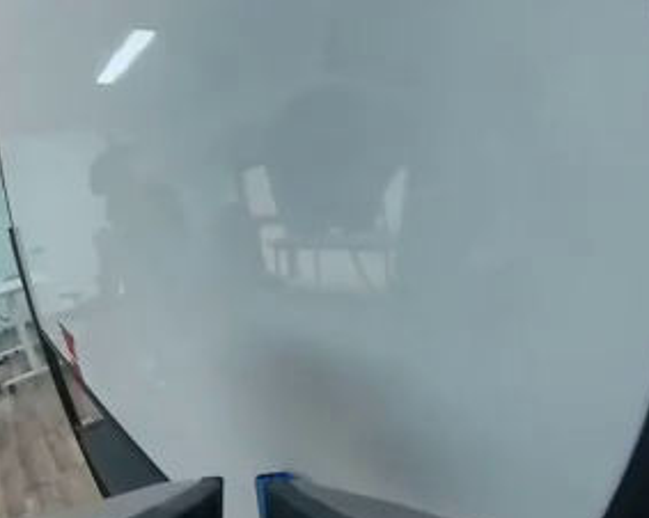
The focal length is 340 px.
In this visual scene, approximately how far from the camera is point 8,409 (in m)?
1.741

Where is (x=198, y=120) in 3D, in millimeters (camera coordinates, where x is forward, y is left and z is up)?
(148, 55, 65)

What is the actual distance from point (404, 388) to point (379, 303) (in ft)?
0.095

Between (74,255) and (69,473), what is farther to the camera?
(69,473)

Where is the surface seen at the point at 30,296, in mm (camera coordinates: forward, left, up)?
(781, 854, -87)

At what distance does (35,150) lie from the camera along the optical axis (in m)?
0.381

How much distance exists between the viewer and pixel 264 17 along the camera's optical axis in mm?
112

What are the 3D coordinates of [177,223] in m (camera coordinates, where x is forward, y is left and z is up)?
(0.176, 0.078, 0.021)

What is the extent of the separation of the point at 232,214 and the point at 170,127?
64 mm

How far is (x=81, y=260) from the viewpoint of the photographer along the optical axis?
1.046 feet

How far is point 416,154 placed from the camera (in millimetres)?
94

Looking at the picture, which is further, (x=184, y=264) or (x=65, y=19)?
(x=65, y=19)

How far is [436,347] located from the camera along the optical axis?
0.100 meters

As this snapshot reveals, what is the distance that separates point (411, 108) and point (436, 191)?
2.3 centimetres

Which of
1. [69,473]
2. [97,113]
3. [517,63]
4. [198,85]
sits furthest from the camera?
[69,473]

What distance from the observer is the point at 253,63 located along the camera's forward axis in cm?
12.0

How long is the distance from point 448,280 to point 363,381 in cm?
4.8

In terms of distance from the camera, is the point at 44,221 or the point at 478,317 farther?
the point at 44,221

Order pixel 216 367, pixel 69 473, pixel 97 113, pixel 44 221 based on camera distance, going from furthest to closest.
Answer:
pixel 69 473 → pixel 44 221 → pixel 97 113 → pixel 216 367

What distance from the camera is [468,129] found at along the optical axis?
84 mm

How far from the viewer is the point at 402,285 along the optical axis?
0.341 feet

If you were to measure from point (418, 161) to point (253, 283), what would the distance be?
0.278 ft

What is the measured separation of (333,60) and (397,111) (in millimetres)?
27
